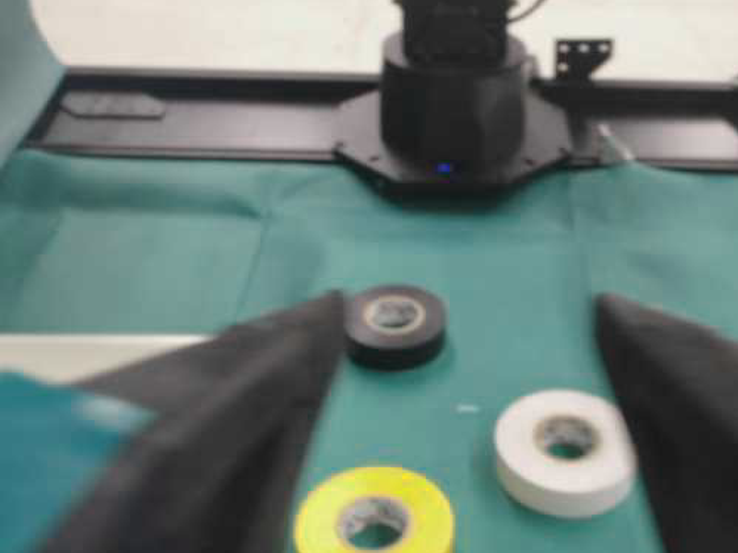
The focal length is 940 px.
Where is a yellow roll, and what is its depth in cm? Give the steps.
Position in the image: (395, 499)
Endpoints: (295, 530), (453, 530)
Apparent size = 453 - 295 = 158 px
Real size: about 7.6 cm
Distance from the camera = focal length * real size / apparent size = 940 * 7.6 / 158 = 45.2 cm
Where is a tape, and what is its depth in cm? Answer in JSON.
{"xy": [395, 323], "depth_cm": 58.3}
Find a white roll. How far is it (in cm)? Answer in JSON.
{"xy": [567, 462], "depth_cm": 49.7}
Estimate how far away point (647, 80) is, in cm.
92.7
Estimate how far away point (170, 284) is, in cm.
65.8
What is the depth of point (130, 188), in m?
0.747
